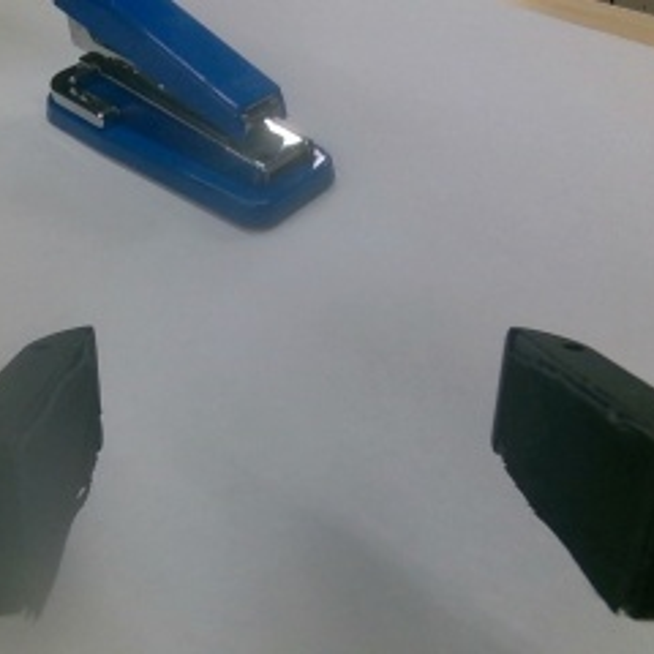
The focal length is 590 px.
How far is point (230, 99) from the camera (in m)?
0.206
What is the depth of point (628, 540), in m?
0.070
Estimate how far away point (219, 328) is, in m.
0.183
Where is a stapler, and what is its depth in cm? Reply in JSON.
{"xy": [162, 99], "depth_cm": 23.1}
